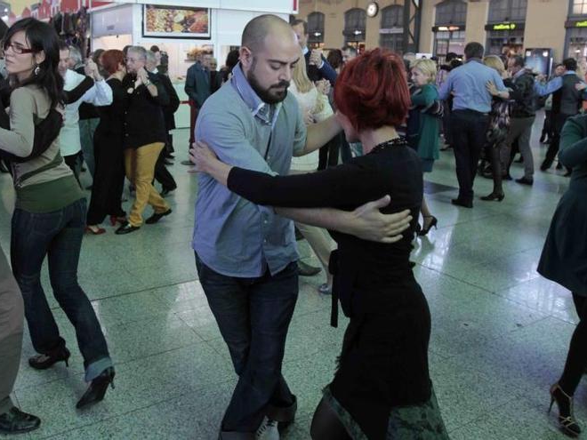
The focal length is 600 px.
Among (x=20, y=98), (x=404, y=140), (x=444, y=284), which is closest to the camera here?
(x=404, y=140)

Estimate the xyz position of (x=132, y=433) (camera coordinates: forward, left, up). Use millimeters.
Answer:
(2619, 700, -927)

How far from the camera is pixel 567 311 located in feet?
13.2

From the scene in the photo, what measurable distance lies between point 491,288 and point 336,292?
115 inches

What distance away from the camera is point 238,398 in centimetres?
229

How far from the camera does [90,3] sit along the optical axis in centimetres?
1318

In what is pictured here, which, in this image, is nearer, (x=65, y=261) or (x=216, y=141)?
(x=216, y=141)

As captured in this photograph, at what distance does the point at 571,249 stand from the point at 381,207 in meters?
1.51

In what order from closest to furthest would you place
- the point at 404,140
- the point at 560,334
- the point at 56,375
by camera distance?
the point at 404,140, the point at 56,375, the point at 560,334

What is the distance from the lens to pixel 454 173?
9088 mm

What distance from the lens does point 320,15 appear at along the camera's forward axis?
3568 centimetres

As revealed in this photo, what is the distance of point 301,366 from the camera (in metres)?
3.22

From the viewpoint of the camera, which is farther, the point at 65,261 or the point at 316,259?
the point at 316,259

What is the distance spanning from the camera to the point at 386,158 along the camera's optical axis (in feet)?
5.45

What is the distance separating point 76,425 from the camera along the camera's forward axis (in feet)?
8.77

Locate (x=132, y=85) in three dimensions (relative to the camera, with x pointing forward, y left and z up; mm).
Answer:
(5553, 1484, 1237)

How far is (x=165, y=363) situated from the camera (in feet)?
10.6

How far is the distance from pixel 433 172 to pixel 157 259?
5.48 m

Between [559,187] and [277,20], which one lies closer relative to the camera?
[277,20]

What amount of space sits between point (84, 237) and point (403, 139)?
173 inches

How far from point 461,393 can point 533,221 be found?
3861 mm

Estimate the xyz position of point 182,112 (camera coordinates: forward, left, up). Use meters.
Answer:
(13.19, 2.42, 2.36)

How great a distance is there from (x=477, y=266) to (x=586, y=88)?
5.61 metres
